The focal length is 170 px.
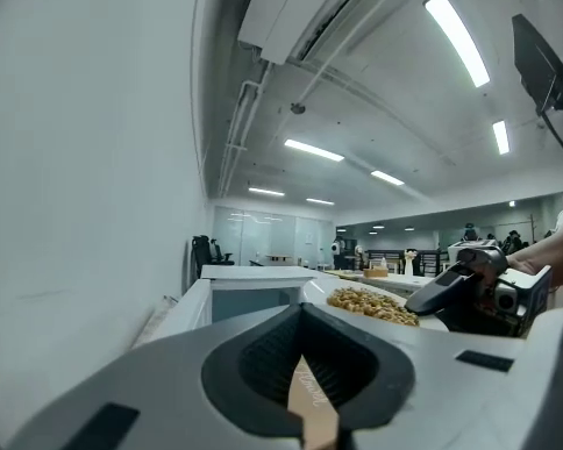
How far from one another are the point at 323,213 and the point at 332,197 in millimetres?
666

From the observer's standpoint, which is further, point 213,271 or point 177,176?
point 177,176

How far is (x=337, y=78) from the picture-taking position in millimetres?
1825

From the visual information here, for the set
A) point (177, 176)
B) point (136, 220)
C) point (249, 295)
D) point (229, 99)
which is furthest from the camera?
point (229, 99)

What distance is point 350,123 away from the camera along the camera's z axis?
308.7cm

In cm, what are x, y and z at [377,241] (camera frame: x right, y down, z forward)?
(322.1, 56.5, 539.8)

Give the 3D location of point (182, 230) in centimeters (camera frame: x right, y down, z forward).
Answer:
(-112.1, 6.8, 186.1)

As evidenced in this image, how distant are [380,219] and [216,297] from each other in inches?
237.59

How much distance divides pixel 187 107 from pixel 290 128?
2.840 metres

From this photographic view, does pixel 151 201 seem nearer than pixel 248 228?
Yes

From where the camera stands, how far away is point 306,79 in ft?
7.282

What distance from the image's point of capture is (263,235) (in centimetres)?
528.7

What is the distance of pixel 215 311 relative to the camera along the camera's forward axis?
1.559ft

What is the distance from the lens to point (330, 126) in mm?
3269

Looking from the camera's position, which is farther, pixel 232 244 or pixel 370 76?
pixel 232 244

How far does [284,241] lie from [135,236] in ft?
15.522

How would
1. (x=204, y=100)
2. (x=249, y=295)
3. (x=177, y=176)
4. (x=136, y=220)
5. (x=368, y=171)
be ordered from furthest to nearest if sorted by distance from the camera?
(x=368, y=171) → (x=204, y=100) → (x=177, y=176) → (x=136, y=220) → (x=249, y=295)

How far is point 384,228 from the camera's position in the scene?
5455 mm

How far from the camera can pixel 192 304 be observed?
26.6 cm

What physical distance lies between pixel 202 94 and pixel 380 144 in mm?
3768

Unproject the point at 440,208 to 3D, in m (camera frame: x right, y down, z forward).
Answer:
(5.146, -0.514, 4.423)

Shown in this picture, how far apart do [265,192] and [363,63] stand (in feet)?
14.100

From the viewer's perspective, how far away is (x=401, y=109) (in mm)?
2241
